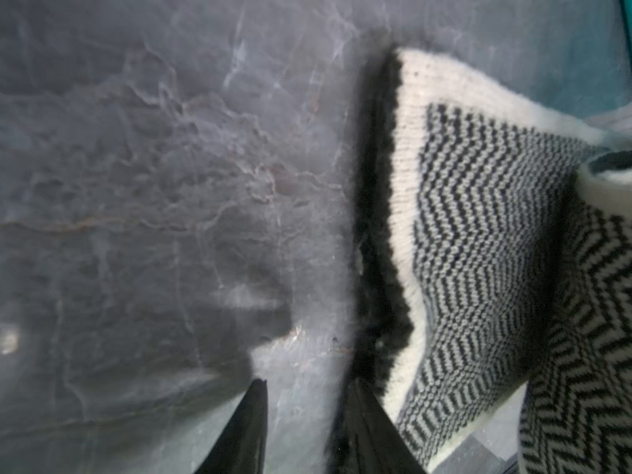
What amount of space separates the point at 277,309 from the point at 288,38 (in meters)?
0.079

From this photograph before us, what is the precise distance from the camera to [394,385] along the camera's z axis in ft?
0.423

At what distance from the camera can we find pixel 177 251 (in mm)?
70

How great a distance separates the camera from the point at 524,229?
155mm

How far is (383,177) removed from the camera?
0.101m

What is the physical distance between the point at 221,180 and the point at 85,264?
0.119ft

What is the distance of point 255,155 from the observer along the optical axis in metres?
0.076

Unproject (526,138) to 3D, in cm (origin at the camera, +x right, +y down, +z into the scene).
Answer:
(11.1, -4.9, 14.4)

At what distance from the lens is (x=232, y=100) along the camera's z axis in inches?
2.70

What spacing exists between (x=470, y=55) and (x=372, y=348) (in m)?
0.130

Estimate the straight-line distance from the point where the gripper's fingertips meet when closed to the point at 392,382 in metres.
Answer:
0.053

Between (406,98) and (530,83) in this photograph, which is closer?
(406,98)

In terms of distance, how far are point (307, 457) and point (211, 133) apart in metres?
0.140

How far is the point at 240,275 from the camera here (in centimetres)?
8.2

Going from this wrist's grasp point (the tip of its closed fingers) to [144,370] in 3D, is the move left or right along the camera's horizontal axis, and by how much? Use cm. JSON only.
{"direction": "left", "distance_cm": 4.6}

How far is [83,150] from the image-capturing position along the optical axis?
0.180 feet

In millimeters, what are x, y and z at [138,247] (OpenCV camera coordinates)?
(-45, 3, 65)

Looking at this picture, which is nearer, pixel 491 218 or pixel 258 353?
pixel 258 353

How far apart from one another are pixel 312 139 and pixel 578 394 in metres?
0.210

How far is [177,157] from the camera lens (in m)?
0.065

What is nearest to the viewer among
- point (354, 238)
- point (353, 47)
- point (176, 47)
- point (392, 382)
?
point (176, 47)

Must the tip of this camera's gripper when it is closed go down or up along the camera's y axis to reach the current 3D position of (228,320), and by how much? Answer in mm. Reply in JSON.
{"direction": "up", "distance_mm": 26}

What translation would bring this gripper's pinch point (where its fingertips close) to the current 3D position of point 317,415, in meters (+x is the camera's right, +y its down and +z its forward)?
(0.004, 0.027, 0.028)

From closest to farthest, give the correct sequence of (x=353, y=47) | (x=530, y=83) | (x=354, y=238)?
(x=353, y=47) < (x=354, y=238) < (x=530, y=83)

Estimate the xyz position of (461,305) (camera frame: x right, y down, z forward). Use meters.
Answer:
(0.077, 0.034, 0.144)

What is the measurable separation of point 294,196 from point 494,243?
117mm

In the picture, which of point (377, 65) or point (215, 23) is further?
point (377, 65)
